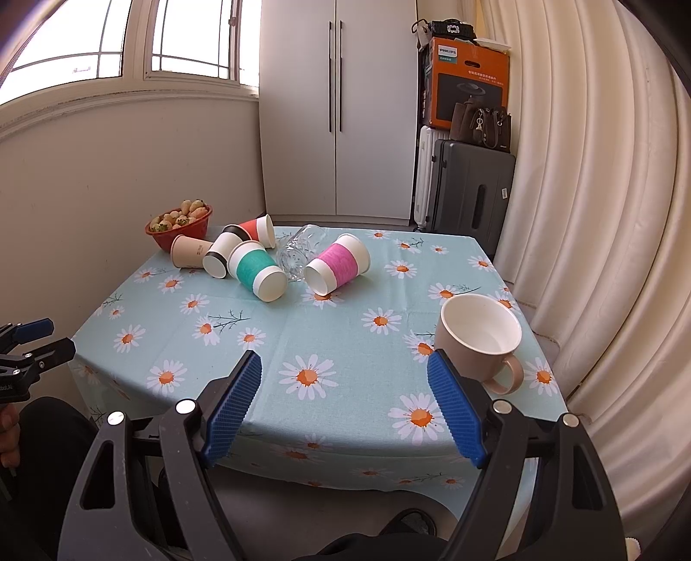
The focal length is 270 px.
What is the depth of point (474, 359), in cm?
23.5
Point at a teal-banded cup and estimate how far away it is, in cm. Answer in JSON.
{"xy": [250, 263], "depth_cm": 39.2}
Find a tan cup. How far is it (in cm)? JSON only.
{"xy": [188, 252], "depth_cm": 45.9}
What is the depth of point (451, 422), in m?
0.084
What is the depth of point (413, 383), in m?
0.282
